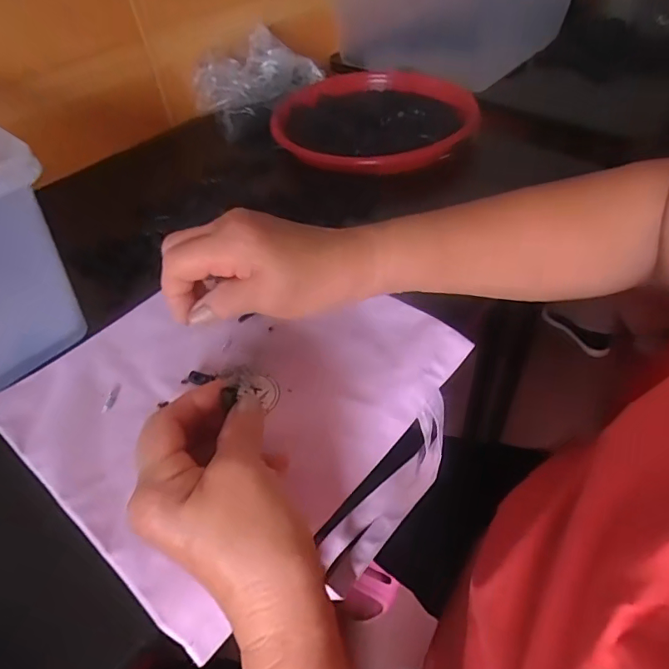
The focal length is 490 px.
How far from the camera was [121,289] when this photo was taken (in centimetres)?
43.8

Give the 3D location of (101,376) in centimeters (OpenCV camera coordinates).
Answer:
(-17.5, 3.1, 36.9)

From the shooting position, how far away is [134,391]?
1.181 feet

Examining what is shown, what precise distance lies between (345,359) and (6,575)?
437mm

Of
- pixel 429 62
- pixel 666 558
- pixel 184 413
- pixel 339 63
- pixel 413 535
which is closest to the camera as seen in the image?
pixel 666 558

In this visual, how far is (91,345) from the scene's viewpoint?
38.8 cm

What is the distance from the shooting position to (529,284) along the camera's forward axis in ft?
1.142

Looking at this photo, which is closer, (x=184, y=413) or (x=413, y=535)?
(x=184, y=413)

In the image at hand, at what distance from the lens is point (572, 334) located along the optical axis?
48.5 centimetres

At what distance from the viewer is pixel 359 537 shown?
0.396m

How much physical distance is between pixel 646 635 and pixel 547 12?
0.965 meters

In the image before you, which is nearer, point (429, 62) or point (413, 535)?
point (413, 535)

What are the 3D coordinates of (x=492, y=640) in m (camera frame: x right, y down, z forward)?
(0.079, 0.153, 0.247)

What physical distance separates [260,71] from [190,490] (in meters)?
0.549

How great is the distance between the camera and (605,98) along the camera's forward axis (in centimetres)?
68.1

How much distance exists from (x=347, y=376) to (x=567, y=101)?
57.6cm

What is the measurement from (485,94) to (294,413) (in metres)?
0.538

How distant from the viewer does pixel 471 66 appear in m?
0.977

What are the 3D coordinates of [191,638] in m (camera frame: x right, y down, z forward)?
(-0.075, 0.159, 0.258)

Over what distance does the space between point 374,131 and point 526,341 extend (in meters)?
0.285

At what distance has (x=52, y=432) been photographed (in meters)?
0.336

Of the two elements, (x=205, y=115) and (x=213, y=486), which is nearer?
(x=213, y=486)

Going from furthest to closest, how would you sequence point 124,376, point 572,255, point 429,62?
point 429,62 > point 124,376 > point 572,255
